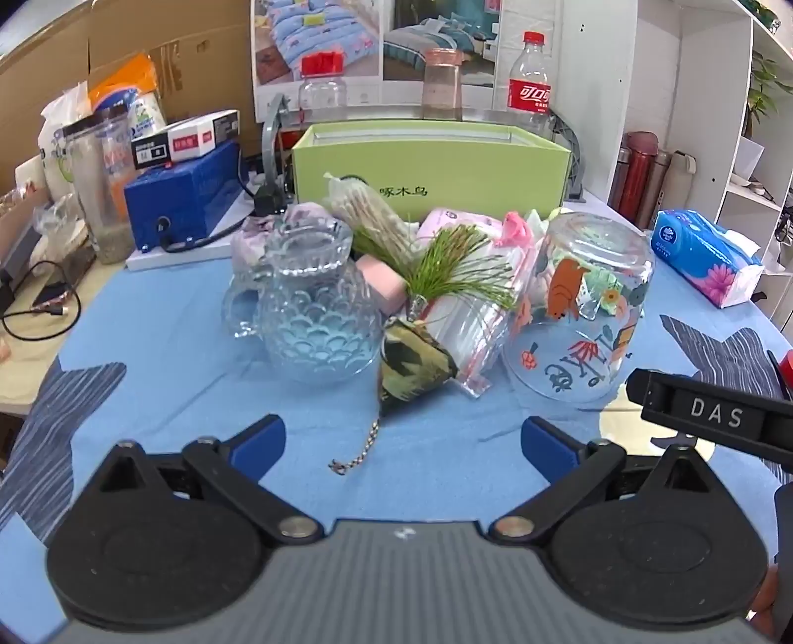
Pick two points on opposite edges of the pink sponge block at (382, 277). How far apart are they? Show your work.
True size: about 4.3 cm
Opposite edges: (370, 255), (399, 308)
Size in the image = sqrt((399 - 370)^2 + (308 - 255)^2) = 60 px
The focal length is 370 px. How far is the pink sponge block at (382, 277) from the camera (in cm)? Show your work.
Depth = focal length * true size / size in the image = 370 * 4.3 / 60 = 26.5 cm
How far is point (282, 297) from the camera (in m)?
0.201
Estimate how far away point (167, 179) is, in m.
0.298
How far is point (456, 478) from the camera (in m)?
0.178
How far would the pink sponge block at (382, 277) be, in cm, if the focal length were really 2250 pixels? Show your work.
Depth = focal length * true size / size in the image = 2250 * 4.3 / 60 = 161.2 cm
